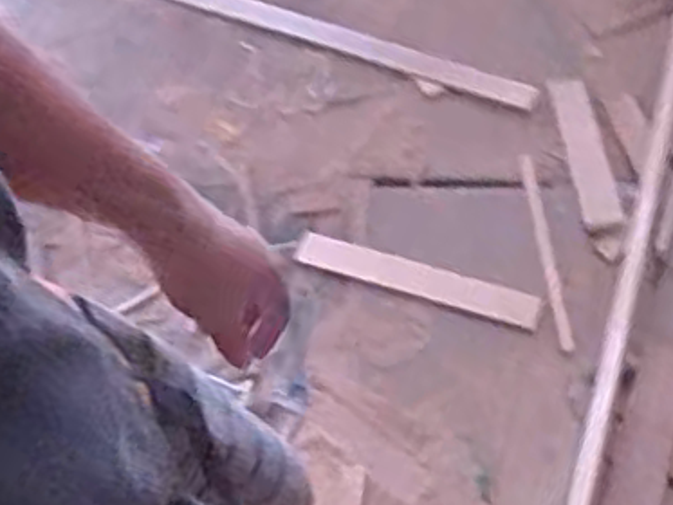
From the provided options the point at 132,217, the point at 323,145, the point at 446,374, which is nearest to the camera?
the point at 132,217

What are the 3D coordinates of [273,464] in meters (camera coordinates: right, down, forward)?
(-0.050, 0.178, 0.885)

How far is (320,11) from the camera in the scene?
5.942 feet

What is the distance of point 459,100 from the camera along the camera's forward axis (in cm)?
163.8

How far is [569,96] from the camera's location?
64.08 inches

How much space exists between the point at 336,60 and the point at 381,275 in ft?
1.347

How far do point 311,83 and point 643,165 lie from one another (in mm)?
562

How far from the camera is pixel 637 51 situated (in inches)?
64.82

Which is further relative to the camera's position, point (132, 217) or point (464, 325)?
point (464, 325)

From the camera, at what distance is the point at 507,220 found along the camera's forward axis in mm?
1529

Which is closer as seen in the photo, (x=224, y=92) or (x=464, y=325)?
(x=464, y=325)

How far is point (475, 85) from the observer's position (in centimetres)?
165.3

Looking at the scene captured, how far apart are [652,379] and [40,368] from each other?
1.180 meters

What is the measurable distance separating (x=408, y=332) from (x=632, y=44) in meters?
0.632

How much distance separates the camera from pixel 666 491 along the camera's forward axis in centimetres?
131.2

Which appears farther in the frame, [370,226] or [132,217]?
[370,226]

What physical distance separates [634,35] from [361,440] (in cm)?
81.1

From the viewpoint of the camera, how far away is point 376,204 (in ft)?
5.163

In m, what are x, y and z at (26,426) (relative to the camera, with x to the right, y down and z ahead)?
(-0.098, 0.055, 0.343)

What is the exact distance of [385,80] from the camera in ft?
5.491

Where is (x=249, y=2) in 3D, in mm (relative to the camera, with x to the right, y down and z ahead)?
(-146, -436, 1774)

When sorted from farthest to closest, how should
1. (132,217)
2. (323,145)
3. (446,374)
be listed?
(323,145) > (446,374) > (132,217)

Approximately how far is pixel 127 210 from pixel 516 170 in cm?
100.5
